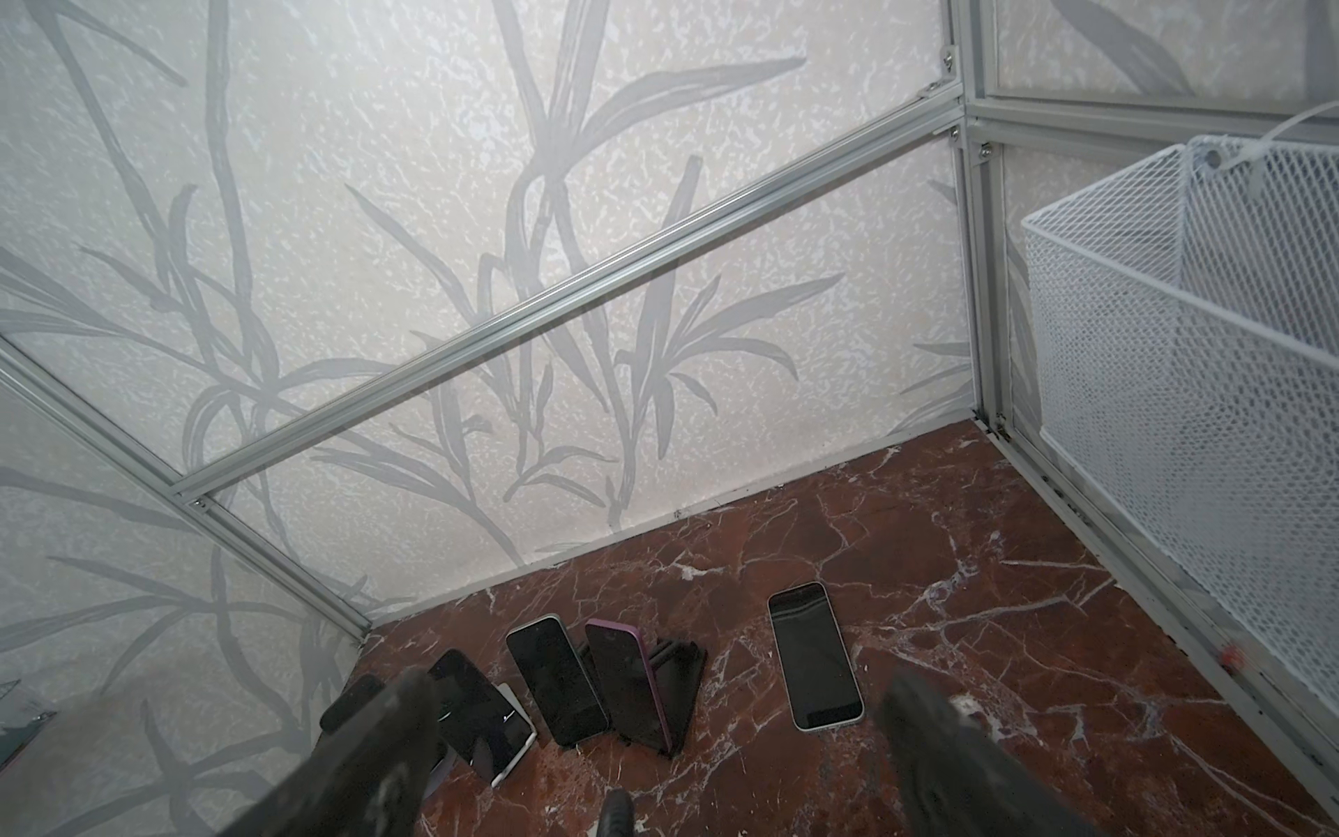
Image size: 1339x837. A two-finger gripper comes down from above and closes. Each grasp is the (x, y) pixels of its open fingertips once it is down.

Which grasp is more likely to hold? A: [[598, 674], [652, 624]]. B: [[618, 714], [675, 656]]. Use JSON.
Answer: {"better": "A", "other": "misses"}

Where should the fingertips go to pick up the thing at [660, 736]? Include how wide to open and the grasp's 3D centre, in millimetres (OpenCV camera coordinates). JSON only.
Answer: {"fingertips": [[590, 670], [631, 621]], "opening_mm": 61, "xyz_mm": [-43, 222, 500]}

